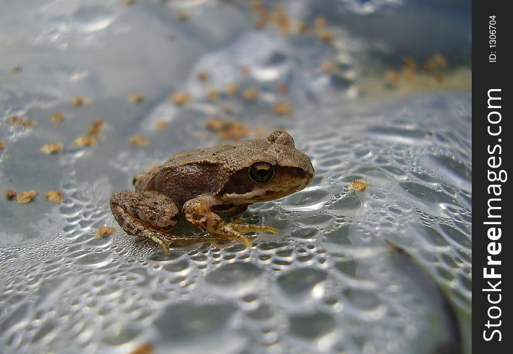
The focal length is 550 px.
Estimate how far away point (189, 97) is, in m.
0.069
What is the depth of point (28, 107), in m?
0.060
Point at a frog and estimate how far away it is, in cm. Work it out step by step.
Pixel: (212, 189)
Opposite edges: (117, 219), (309, 159)
Size in pixels = √((309 − 117)² + (219 − 159)²) = 201 px
Actual size ≈ 1.7 cm
Distance = focal length × actual size ÷ size in pixels = 550 × 1.7 ÷ 201 = 4.7 cm
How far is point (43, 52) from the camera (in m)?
0.065
